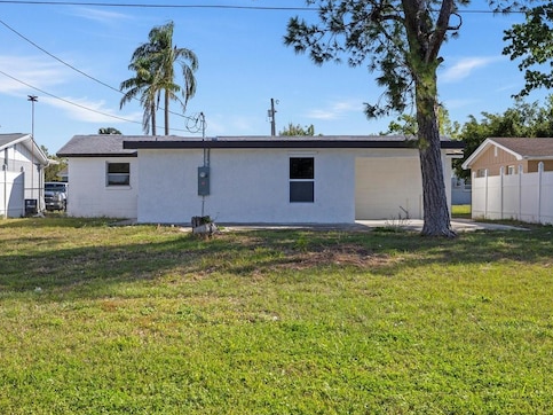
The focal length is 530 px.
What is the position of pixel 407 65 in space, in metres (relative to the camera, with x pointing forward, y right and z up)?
(11.14, 2.72, 2.95)

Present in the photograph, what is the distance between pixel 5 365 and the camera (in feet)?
13.1

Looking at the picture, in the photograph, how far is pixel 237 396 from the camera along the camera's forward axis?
3491mm

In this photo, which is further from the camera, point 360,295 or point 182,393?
point 360,295

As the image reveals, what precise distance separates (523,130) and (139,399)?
35.0m

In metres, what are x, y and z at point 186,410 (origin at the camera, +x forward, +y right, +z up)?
(3.29, -0.56, -1.25)

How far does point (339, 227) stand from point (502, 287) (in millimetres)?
8089

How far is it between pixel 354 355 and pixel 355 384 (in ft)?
1.77

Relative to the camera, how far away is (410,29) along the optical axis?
459 inches

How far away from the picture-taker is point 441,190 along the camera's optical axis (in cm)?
1187

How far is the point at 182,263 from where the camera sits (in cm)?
846

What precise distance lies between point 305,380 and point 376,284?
3.24 m

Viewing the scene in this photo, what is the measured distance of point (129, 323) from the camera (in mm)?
5035

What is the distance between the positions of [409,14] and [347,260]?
6.15 metres

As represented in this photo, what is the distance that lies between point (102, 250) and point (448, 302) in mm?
6592

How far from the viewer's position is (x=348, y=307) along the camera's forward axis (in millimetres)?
5632

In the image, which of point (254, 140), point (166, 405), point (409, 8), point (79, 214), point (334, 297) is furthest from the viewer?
point (79, 214)

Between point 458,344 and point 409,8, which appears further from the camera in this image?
point 409,8

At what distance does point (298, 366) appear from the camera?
3988 mm

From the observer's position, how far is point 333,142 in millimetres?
15843

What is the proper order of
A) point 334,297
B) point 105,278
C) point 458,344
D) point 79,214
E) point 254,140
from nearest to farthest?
point 458,344, point 334,297, point 105,278, point 254,140, point 79,214

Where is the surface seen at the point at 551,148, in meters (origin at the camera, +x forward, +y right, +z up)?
(22.22, 11.42, 2.45)

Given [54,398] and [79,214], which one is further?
[79,214]
